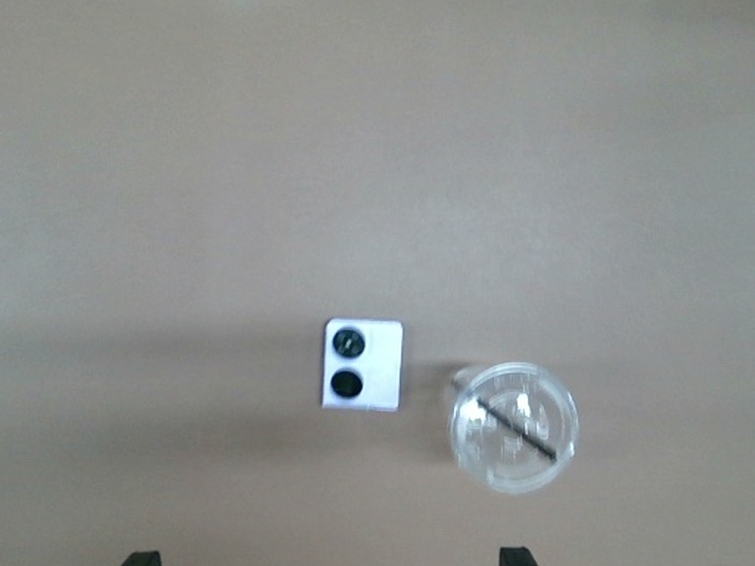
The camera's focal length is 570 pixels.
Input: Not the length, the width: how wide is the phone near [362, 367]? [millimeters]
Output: The phone near [362, 367]: about 77 mm.
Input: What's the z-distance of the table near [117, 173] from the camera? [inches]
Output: 21.2 in from the camera.
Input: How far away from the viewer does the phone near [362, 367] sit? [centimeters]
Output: Somewhere near 56.2 cm.
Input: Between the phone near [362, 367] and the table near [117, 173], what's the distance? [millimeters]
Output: I get 298 mm.
